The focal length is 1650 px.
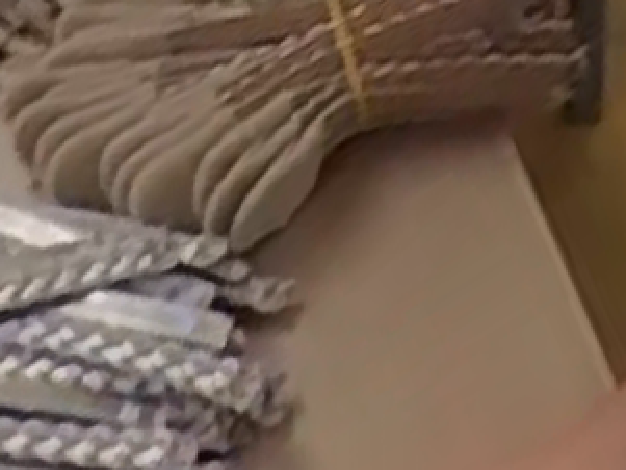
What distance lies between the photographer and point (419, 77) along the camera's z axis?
1.863 feet

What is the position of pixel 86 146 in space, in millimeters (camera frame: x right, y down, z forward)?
(-75, -30, 546)

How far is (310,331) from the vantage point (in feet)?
1.767

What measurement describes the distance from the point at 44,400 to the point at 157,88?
0.442 ft

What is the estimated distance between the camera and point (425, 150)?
1.920 feet

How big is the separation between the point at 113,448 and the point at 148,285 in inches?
2.33

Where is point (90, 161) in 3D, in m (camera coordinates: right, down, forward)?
(-0.074, -0.025, 0.546)

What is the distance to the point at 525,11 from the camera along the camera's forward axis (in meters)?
0.569

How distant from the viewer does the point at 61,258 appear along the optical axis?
49.6 centimetres

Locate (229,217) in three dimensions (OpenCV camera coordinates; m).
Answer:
(-0.026, -0.006, 0.526)

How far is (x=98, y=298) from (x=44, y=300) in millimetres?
16

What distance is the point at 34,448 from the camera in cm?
45.6

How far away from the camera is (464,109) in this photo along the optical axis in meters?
0.584

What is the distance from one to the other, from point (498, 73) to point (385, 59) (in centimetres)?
3.9

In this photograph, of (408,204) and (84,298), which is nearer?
(84,298)

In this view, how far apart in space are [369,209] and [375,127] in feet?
0.098

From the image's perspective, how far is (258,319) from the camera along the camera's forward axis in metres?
0.529

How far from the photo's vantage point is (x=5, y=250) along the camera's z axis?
0.502m

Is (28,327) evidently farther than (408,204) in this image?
No

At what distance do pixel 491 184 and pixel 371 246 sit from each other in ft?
0.175
